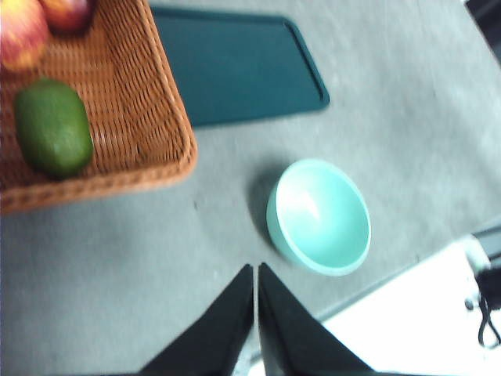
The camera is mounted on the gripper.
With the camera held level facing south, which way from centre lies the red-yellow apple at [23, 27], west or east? east
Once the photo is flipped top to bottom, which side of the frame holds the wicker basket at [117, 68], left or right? left
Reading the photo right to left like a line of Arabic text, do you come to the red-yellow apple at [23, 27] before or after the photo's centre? after
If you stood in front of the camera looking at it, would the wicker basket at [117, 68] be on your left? no
